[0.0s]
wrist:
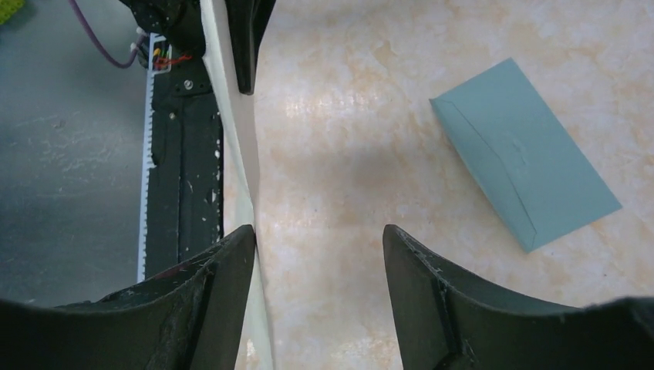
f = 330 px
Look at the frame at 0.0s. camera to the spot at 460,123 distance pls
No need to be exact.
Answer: About 42 centimetres
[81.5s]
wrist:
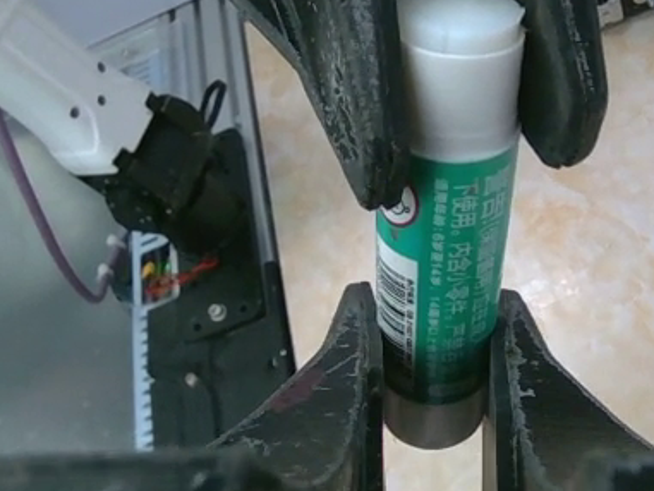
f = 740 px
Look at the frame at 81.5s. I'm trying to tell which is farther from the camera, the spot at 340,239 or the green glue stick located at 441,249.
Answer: The spot at 340,239
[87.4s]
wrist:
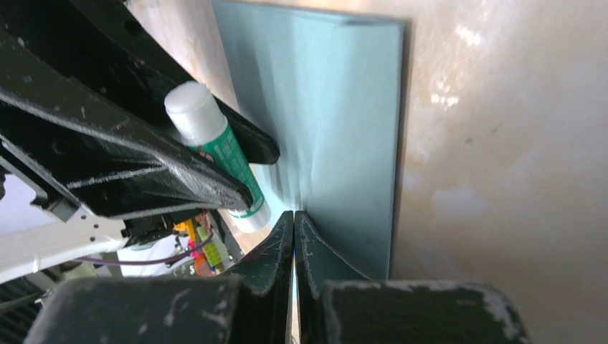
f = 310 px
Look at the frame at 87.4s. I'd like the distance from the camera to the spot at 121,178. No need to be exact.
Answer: About 13 centimetres
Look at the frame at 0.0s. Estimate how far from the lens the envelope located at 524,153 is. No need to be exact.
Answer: About 40 centimetres
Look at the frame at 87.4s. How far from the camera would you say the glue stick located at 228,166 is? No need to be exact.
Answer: About 13 centimetres
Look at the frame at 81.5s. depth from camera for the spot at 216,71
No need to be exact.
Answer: About 76 centimetres
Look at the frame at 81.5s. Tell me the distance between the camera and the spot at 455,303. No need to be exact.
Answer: About 11 centimetres
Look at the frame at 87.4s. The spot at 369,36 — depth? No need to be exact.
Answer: About 7 centimetres
